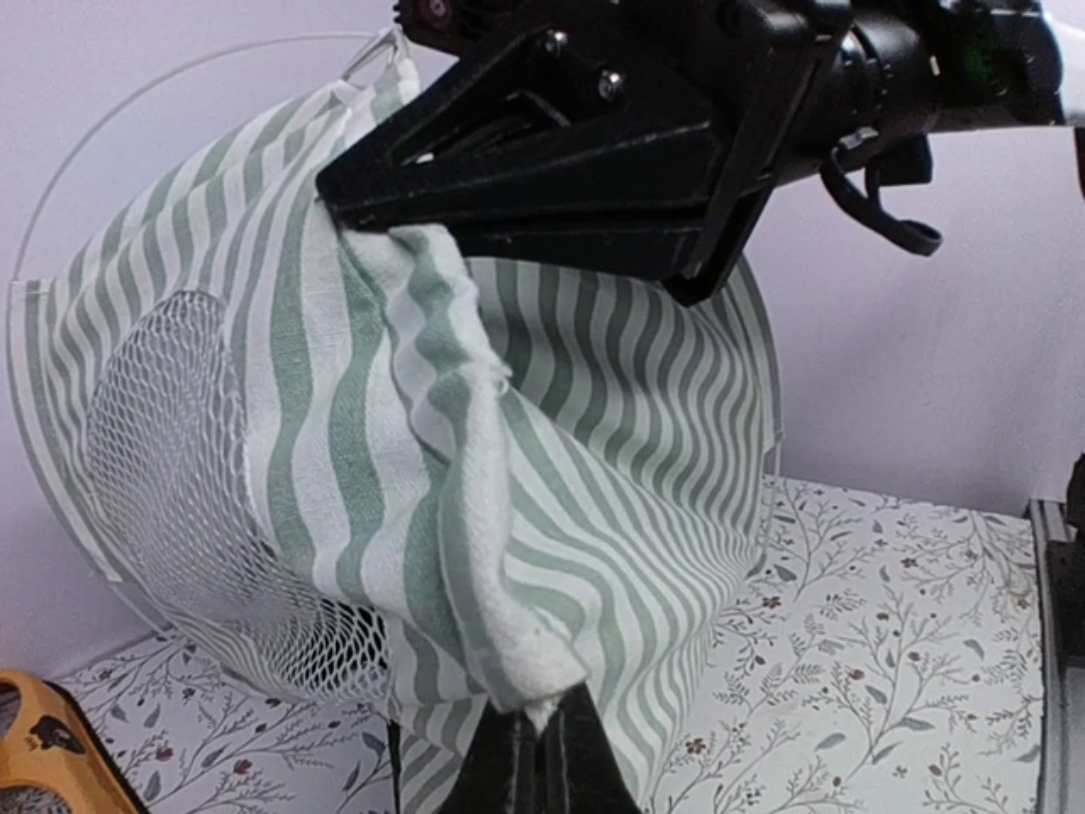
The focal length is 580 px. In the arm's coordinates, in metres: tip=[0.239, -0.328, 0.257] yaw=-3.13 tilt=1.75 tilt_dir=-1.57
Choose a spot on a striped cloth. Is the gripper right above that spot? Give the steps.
Striped cloth: pixel (499, 453)
Spot straight below the gripper: (539, 691)
Gap right in the picture ≈ -0.004 m
Gap up in the picture ≈ 0.009 m
Picture right, in the arm's axes = (cos(yaw), sin(yaw)) = (cos(-3.13), sin(-3.13)) = (-1.000, -0.012)
Picture up, in the arm's axes = (-sin(yaw), cos(yaw)) = (0.012, -1.000)
Move = gap right · picture right + gap up · picture up = -0.004 · (-1.000, -0.012) + 0.009 · (0.012, -1.000) = (0.004, -0.009) m
New position = tip + move = (0.239, -0.328) + (0.004, -0.009) = (0.243, -0.337) m
Distance to move = √(0.004² + (-0.009)²) = 0.010 m
Lined up (within 0.02 m)? 0.010 < 0.02, so yes
